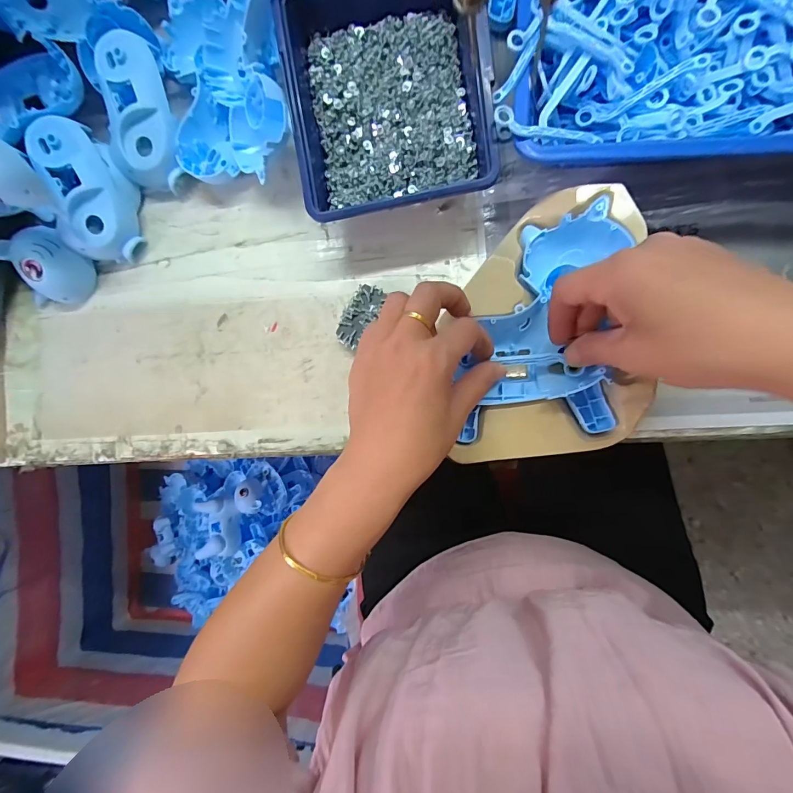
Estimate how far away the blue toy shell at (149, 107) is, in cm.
34.3
